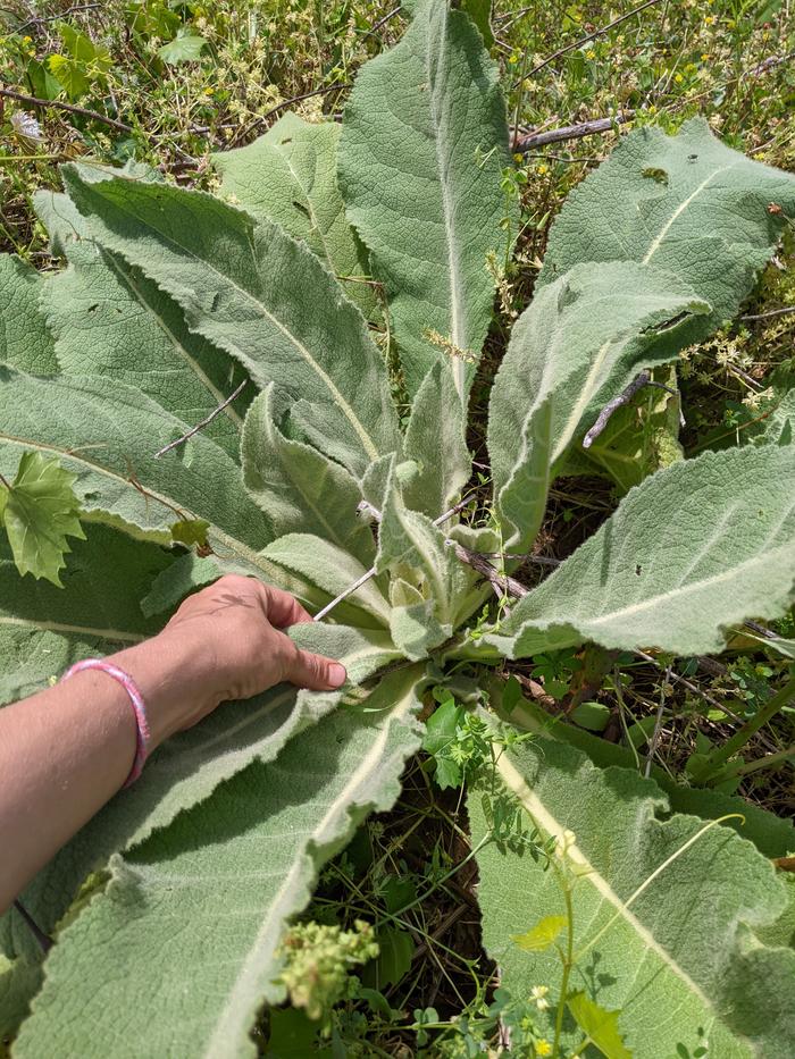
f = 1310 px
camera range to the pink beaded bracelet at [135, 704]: 0.686 meters
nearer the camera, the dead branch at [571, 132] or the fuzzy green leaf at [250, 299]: the fuzzy green leaf
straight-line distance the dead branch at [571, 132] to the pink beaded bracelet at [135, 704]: 0.589 meters
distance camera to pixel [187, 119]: 1.104 meters
